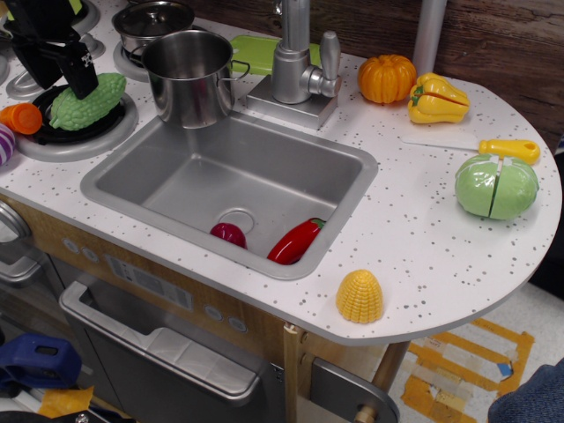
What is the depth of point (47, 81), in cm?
56.0
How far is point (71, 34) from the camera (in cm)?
49.0
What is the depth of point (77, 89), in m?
0.52
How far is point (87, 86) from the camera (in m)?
0.53
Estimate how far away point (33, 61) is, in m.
0.54
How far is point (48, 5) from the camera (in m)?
0.49
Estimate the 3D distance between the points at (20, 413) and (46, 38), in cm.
35.6
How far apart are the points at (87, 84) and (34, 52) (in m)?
0.06
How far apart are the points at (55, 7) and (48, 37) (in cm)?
2.9
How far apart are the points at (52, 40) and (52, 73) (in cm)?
7.9
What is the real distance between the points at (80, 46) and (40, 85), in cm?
8.5
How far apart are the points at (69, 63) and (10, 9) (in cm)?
6.8
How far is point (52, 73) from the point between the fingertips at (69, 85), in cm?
2.8
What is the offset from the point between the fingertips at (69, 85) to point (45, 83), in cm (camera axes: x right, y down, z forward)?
-2.7, -0.4, 0.6
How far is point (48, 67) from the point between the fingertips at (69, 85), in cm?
3.0
